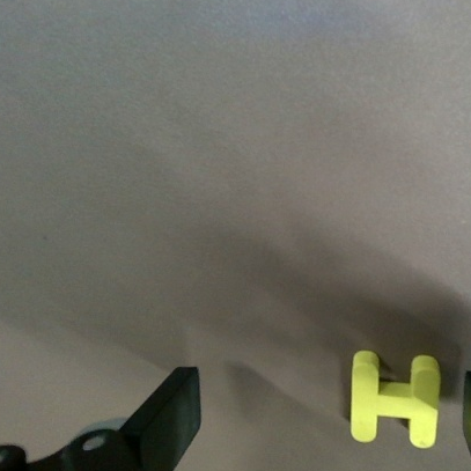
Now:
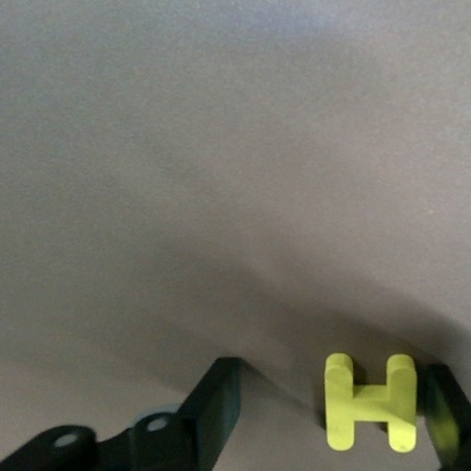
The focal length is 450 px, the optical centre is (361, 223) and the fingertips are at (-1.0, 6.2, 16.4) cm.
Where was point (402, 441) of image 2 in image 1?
[422, 437]
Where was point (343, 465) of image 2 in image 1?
[364, 456]
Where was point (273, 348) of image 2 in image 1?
[296, 333]
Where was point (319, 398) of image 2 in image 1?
[346, 393]
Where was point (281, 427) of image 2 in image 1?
[305, 414]
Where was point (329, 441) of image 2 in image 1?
[352, 432]
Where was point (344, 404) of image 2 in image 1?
[369, 400]
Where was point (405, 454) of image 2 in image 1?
[424, 449]
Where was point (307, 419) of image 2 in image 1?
[331, 409]
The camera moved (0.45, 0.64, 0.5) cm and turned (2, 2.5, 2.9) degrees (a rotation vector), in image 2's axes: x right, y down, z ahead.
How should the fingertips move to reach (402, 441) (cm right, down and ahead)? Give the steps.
In image 1: (422, 437)
Lens distortion: small
With the camera's turn undone = (422, 437) rotated by (-2, -2.5, -2.9) degrees = (414, 452)
Disparity in x = 414 − 402 = 12 px
Pixels from centre = 414 − 361 = 53 px
Depth = (focal length × move right − pixels from centre × move ahead) ÷ disparity = (450 × 0.45 − 53 × 0.5) ÷ 12 = (202.5 − 26.5) ÷ 12 = 176 ÷ 12 = 14.7 cm
Right of the camera = (x − centre x) × depth ÷ focal length = (402 − 361) × 14.7 ÷ 450 = 1.3 cm
Down from the camera = (y − centre y) × depth ÷ focal length = (441 − 223) × 14.7 ÷ 450 = 7.1 cm
From the fingertips = (right, down, depth) − fingertips = (1.3, 7.1, 14.7) − (-1.0, 6.2, 16.4) = (2.3, 0.9, -1.7) cm
Is that point where the fingertips would close? maybe
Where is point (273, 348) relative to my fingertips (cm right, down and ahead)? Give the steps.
In image 1: (296, 333)
Lens distortion: small
With the camera's turn undone = (296, 333) rotated by (-2, -2.5, -2.9) degrees = (281, 354)
Disparity in x = 281 − 273 = 8 px, too small to triangulate
Estimated depth ≈ 14.7 cm
Right of the camera = (x − centre x) × depth ÷ focal length = (273 − 361) × 14.7 ÷ 450 = -2.9 cm
Down from the camera = (y − centre y) × depth ÷ focal length = (348 − 223) × 14.7 ÷ 450 = 4.1 cm
From the fingertips = (right, down, depth) − fingertips = (-2.9, 4.1, 14.7) − (-1.0, 6.2, 16.4) = (-1.9, -2.1, -1.7) cm
Is that point where the fingertips would close? no
